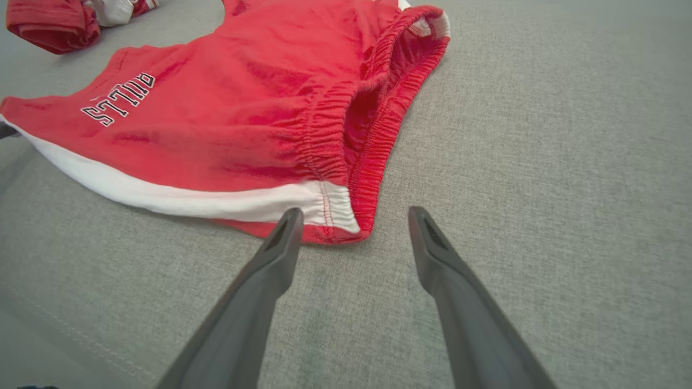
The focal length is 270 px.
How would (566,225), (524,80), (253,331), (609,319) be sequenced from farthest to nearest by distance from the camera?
(524,80)
(566,225)
(609,319)
(253,331)

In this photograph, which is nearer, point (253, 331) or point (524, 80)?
point (253, 331)

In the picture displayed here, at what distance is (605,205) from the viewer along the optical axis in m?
0.126

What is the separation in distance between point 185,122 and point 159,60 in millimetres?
107

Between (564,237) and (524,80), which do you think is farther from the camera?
(524,80)

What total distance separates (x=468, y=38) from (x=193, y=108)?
221 millimetres

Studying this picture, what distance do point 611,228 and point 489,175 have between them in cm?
5.8

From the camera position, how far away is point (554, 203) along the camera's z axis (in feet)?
0.420

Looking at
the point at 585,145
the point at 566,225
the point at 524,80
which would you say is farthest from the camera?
the point at 524,80

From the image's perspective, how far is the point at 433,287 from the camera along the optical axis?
3.23 inches

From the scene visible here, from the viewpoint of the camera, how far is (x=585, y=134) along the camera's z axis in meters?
0.150

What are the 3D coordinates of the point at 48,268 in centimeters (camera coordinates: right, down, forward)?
(-16.8, 4.4, 14.1)

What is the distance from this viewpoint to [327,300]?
116 mm

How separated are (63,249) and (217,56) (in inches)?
6.35

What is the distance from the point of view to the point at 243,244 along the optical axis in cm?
13.5

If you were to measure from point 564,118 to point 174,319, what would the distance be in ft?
0.787

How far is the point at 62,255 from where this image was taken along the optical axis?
14.4 centimetres

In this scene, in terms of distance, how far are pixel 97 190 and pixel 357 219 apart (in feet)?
0.537

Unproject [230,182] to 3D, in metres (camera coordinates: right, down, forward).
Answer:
(-0.060, -0.005, 0.139)

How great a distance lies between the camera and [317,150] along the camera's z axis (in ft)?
0.382

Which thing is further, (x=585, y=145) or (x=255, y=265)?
(x=585, y=145)

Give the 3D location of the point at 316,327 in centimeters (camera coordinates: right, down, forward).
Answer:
(-1.2, 5.7, 11.1)

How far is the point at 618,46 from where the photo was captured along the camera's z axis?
201 millimetres
